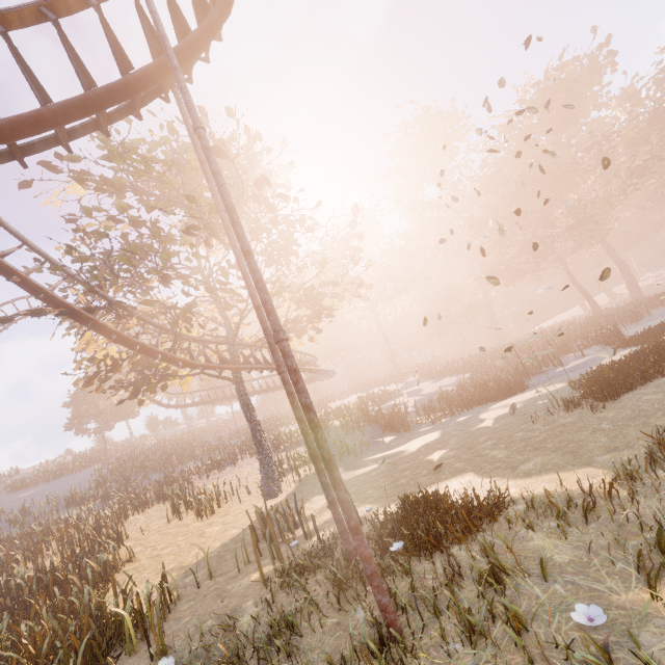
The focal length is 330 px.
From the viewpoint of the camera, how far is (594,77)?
47.5 meters

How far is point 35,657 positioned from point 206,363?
1021 cm

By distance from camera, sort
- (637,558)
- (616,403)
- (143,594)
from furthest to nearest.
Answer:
(616,403) > (143,594) > (637,558)

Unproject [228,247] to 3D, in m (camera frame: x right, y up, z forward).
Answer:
(-4.48, 3.64, 14.27)

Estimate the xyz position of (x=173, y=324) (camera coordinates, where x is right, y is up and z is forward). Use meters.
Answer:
(-7.21, 0.35, 15.04)

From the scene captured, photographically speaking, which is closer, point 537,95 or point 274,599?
point 274,599

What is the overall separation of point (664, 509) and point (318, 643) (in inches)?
192

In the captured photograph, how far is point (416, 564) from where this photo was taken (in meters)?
4.98

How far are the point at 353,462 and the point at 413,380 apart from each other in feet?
79.6

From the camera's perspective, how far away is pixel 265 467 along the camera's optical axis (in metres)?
15.7

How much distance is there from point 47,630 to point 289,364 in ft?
38.1

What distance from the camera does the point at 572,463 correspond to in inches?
263

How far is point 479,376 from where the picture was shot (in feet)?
102

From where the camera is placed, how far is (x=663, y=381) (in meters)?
8.88

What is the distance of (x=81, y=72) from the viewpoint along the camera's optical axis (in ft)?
20.8

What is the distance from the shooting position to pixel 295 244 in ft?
50.0

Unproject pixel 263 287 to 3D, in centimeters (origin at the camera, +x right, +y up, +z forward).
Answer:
(-100, 66, 482)

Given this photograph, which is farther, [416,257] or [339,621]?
[416,257]

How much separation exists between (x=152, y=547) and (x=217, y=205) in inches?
571

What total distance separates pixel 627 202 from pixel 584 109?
21841 millimetres

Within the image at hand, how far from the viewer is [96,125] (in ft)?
25.4

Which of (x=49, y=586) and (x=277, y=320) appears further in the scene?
(x=49, y=586)

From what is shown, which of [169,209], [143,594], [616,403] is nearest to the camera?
[143,594]
